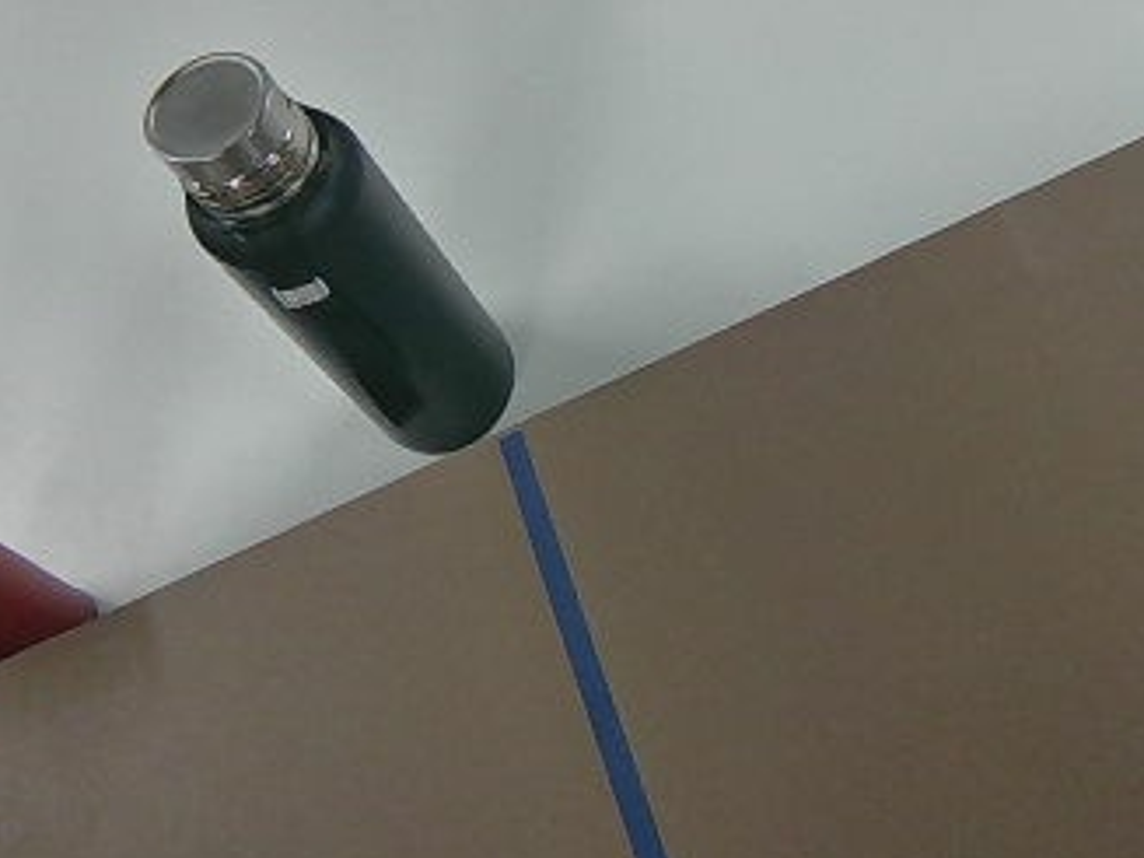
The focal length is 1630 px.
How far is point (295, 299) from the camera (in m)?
0.607
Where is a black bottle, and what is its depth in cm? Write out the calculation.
Pixel: (295, 208)
Edge pixels: (271, 310), (393, 190)
Span in pixels = √((393 − 271)² + (310 − 190)²) = 171 px
Real span ≈ 6.5 cm
Distance from the camera = focal length × real span / span in pixels = 1630 × 6.5 / 171 = 62.0 cm
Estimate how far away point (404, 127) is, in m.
0.847
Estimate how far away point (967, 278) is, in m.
0.619
